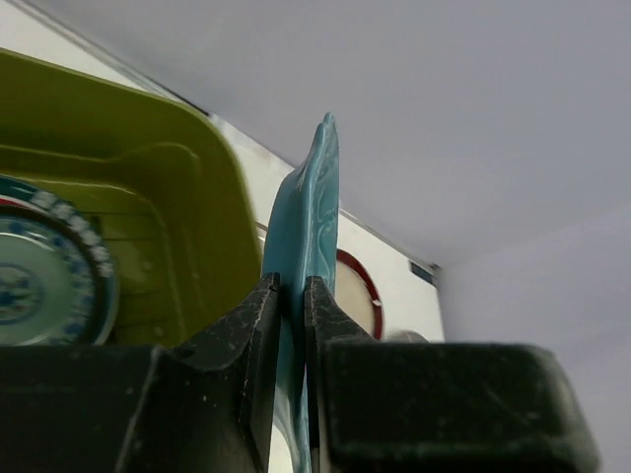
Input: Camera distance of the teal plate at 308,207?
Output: Around 5.7 in.
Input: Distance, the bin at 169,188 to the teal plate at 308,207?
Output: Approximately 13.3 in.
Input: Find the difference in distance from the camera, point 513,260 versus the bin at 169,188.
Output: My estimate is 19.3 in.
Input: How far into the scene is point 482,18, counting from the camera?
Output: About 19.9 in from the camera.
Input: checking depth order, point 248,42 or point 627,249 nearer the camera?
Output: Going with point 248,42.
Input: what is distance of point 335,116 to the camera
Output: 25.9 in or so.
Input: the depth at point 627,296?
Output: The depth is 29.1 in.
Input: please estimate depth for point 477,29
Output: Point 477,29 sits about 20.4 in away.
